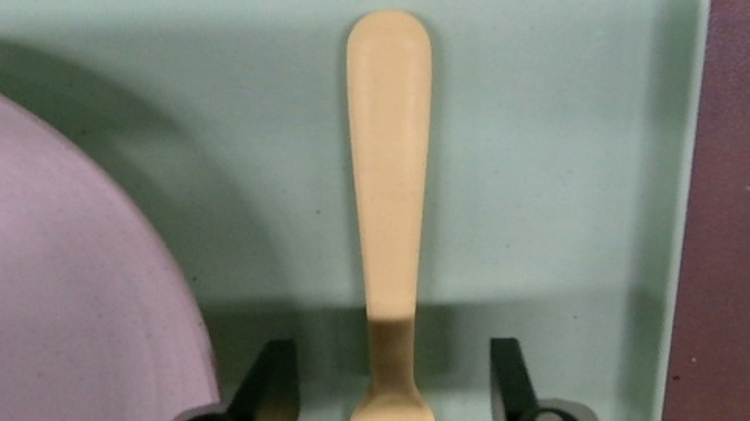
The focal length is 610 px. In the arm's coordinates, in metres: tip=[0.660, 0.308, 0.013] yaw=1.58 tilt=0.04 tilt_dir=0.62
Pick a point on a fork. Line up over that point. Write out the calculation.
Fork: at (389, 50)
Spot straight below the gripper: (393, 364)
Gap right in the image: about 0.001 m
Gap up in the image: about 0.085 m
Image right, in the arm's axes = (cos(yaw), sin(yaw)) = (cos(1.58), sin(1.58)) = (-0.009, 1.000)
Image up, in the arm's axes = (-sin(yaw), cos(yaw)) = (-1.000, -0.009)
Move = gap right * image right + gap up * image up = 0.001 * (-0.009, 1.000) + 0.085 * (-1.000, -0.009) = (-0.085, 0.000) m
Goal = tip + move = (0.660, 0.308) + (-0.085, 0.000) = (0.575, 0.308) m
Distance to move = sqrt((-0.085)^2 + 0.000^2) = 0.085 m
Lined up before moving (within 0.02 m)? 0.085 >= 0.02, so no
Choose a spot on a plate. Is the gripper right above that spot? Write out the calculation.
Plate: at (66, 325)
Spot straight below the gripper: (393, 364)
Gap right in the image: about -0.090 m
Gap up in the image: about 0.012 m
Image right, in the arm's axes = (cos(yaw), sin(yaw)) = (cos(1.58), sin(1.58)) = (-0.009, 1.000)
Image up, in the arm's axes = (-sin(yaw), cos(yaw)) = (-1.000, -0.009)
Move = gap right * image right + gap up * image up = -0.090 * (-0.009, 1.000) + 0.012 * (-1.000, -0.009) = (-0.011, -0.090) m
Goal = tip + move = (0.660, 0.308) + (-0.011, -0.090) = (0.649, 0.218) m
Distance to move = sqrt((-0.011)^2 + (-0.090)^2) = 0.091 m
Lined up (within 0.02 m)? 0.091 >= 0.02, so no
